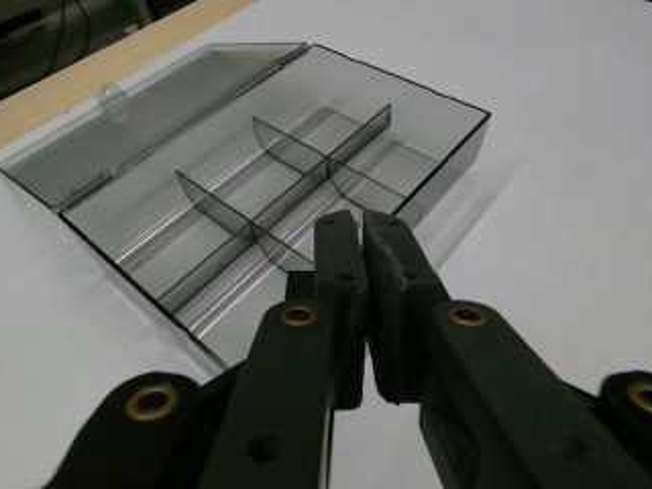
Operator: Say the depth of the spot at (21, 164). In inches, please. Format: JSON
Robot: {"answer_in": 11.1}
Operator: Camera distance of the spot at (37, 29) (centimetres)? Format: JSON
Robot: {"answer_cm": 171.2}
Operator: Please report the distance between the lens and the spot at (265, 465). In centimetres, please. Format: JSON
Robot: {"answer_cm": 4.8}
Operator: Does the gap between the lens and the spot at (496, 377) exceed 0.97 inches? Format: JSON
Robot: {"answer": true}
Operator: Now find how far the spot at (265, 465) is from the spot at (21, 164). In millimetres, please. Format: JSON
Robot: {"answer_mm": 311}
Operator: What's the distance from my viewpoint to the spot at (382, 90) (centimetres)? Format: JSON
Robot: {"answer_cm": 26.5}
